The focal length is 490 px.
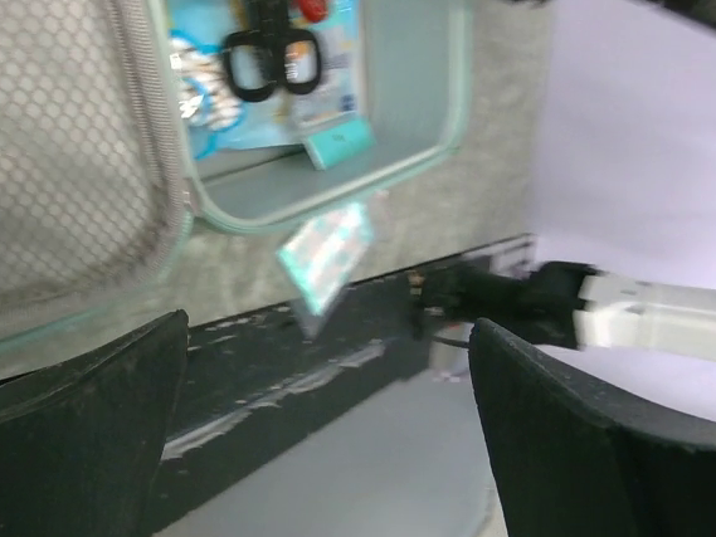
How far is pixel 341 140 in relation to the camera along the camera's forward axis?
0.300 m

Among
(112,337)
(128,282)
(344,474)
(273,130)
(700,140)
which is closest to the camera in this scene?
(128,282)

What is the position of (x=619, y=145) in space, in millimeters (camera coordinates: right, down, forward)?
(378, -178, 714)

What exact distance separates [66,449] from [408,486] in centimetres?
56.3

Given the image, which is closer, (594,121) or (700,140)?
(700,140)

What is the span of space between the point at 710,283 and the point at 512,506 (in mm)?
726

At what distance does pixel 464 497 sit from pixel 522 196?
18.90 inches

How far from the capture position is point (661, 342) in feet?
1.442

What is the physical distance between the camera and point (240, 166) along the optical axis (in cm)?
27.4

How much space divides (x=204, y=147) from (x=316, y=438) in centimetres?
26.4

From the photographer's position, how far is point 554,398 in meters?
0.088

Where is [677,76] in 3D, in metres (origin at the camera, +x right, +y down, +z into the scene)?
(0.429, -0.259, 0.661)

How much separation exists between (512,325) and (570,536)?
452 mm

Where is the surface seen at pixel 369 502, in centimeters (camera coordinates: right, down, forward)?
(1.2, 24.2, 50.9)

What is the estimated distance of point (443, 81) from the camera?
0.318 meters

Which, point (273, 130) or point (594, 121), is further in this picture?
point (594, 121)

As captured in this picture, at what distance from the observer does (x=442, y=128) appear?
12.63 inches

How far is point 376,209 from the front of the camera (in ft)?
1.369

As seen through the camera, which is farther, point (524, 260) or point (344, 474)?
point (524, 260)

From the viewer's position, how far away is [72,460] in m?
0.085

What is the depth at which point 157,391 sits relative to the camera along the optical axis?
12.4 centimetres

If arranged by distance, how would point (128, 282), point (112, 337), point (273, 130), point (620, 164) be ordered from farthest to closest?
point (620, 164)
point (273, 130)
point (112, 337)
point (128, 282)

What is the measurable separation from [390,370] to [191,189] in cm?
35.7
